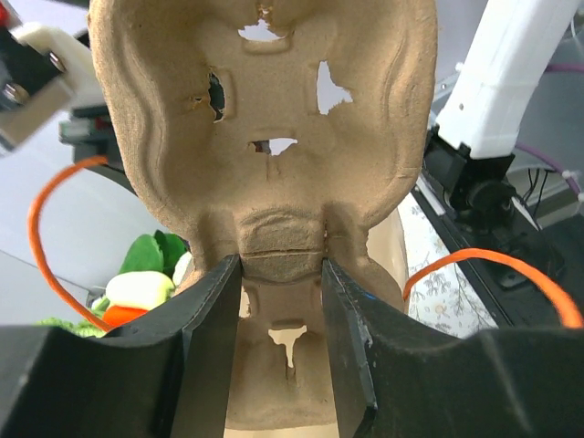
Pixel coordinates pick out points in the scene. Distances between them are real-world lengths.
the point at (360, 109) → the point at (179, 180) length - 71 mm.
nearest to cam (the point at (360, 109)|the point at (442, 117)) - The point at (360, 109).
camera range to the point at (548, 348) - 33 mm.
